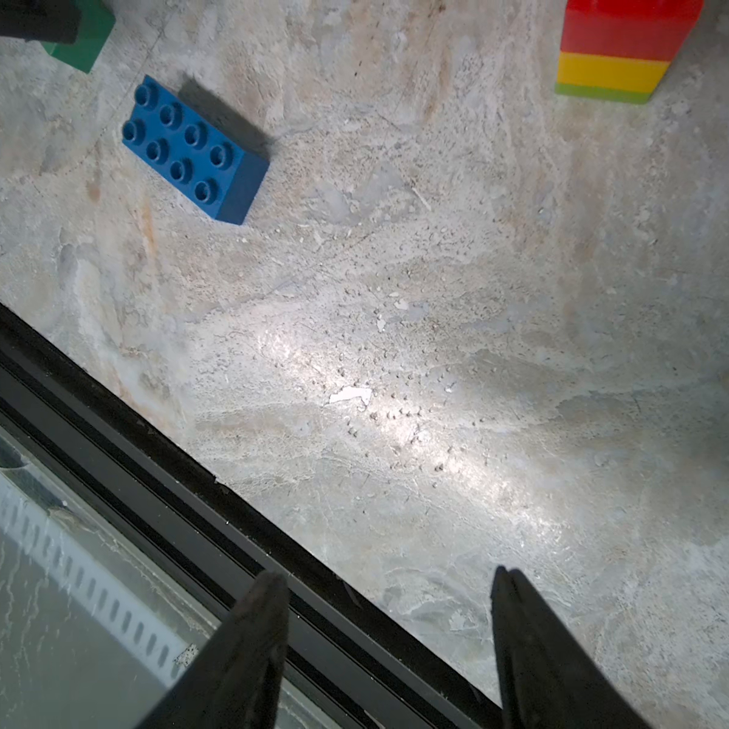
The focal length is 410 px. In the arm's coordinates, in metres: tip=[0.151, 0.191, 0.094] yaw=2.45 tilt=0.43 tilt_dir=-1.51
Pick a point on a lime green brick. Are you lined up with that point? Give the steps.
Lime green brick: pixel (591, 92)
Where the gripper would land: (443, 447)
Gap right in the image ≈ 0.048 m
Gap up in the image ≈ 0.130 m
Image right, in the arm's axes = (cos(yaw), sin(yaw)) = (cos(2.45), sin(2.45)) = (-0.770, 0.638)
Image up, in the arm's axes = (-sin(yaw), cos(yaw)) = (-0.638, -0.770)
Move = gap right × image right + gap up × image up = 0.048 × (-0.770, 0.638) + 0.130 × (-0.638, -0.770) = (-0.120, -0.069) m
New position = tip + move = (0.151, 0.191) + (-0.120, -0.069) = (0.031, 0.122) m
Distance to move = √((-0.120)² + (-0.069)²) = 0.138 m
Lined up (within 0.02 m)? 0.138 ≥ 0.02, so no
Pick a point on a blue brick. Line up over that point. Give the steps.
Blue brick: pixel (206, 165)
Where the gripper would land: (443, 447)
Gap right in the image ≈ -0.104 m
Gap up in the image ≈ 0.115 m
Image right, in the arm's axes = (cos(yaw), sin(yaw)) = (cos(2.45), sin(2.45)) = (-0.770, 0.638)
Image up, in the arm's axes = (-sin(yaw), cos(yaw)) = (-0.638, -0.770)
Move = gap right × image right + gap up × image up = -0.104 × (-0.770, 0.638) + 0.115 × (-0.638, -0.770) = (0.007, -0.155) m
New position = tip + move = (0.151, 0.191) + (0.007, -0.155) = (0.158, 0.036) m
Distance to move = √(0.007² + (-0.155)²) = 0.155 m
Lined up to begin with (within 0.02 m)? 0.155 ≥ 0.02, so no
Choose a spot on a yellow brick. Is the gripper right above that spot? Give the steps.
Yellow brick: pixel (627, 74)
Where the gripper would land: (443, 447)
Gap right in the image ≈ 0.057 m
Gap up in the image ≈ 0.127 m
Image right, in the arm's axes = (cos(yaw), sin(yaw)) = (cos(2.45), sin(2.45)) = (-0.770, 0.638)
Image up, in the arm's axes = (-sin(yaw), cos(yaw)) = (-0.638, -0.770)
Move = gap right × image right + gap up × image up = 0.057 × (-0.770, 0.638) + 0.127 × (-0.638, -0.770) = (-0.125, -0.061) m
New position = tip + move = (0.151, 0.191) + (-0.125, -0.061) = (0.026, 0.130) m
Distance to move = √((-0.125)² + (-0.061)²) = 0.139 m
Lined up (within 0.02 m)? 0.139 ≥ 0.02, so no
